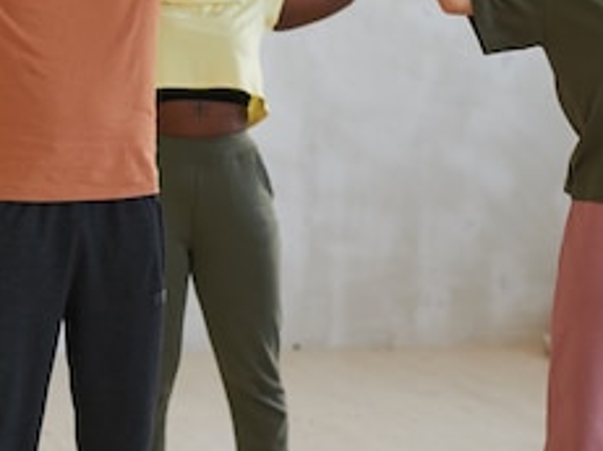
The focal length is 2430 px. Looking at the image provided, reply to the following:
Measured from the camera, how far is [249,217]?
493 cm

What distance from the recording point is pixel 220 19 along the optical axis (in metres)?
4.88

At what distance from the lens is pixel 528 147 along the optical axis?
8.88 m

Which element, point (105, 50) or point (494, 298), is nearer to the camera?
point (105, 50)

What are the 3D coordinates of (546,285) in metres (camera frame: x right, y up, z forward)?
(0.90, -0.22, 8.92)

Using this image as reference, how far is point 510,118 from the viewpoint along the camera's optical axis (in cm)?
884

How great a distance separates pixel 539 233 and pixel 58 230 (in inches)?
201

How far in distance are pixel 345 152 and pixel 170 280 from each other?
151 inches

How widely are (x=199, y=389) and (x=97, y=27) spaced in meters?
3.86

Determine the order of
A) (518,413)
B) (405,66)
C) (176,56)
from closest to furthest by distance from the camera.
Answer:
(176,56) → (518,413) → (405,66)

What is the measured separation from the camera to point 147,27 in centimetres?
402

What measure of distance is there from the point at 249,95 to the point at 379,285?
12.9 ft

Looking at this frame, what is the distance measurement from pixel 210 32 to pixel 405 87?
12.9 feet

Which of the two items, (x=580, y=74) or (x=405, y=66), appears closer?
(x=580, y=74)

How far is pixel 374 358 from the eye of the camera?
853 centimetres

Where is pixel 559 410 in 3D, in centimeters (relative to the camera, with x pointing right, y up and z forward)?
(44, -31, 412)

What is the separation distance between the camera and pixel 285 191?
28.5 ft

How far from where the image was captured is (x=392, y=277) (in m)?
8.82

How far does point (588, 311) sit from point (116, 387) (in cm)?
80

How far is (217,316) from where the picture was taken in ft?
16.4

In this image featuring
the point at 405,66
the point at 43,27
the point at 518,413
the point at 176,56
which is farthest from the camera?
the point at 405,66

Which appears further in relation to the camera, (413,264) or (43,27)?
(413,264)

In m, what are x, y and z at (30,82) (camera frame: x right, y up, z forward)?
(-0.44, 0.23, 3.92)
